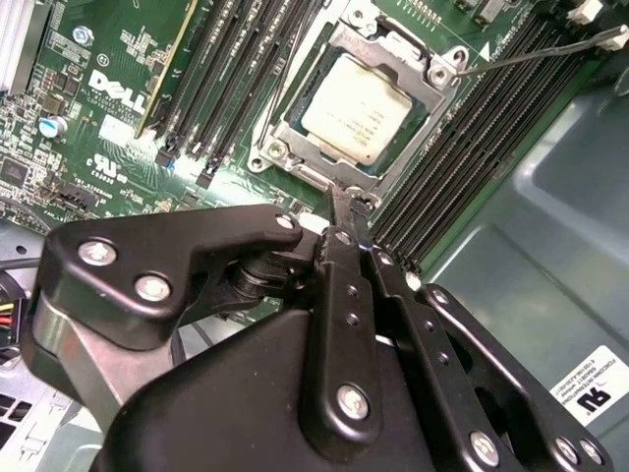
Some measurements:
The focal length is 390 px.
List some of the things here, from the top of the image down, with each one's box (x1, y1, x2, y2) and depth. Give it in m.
green motherboard: [0, 0, 600, 249]; 0.183 m
metal CPU socket bracket: [250, 0, 469, 206]; 0.169 m
black square chip: [53, 73, 68, 89]; 0.174 m
black square chip: [64, 77, 81, 96]; 0.176 m
silver capacitor: [38, 116, 68, 140]; 0.176 m

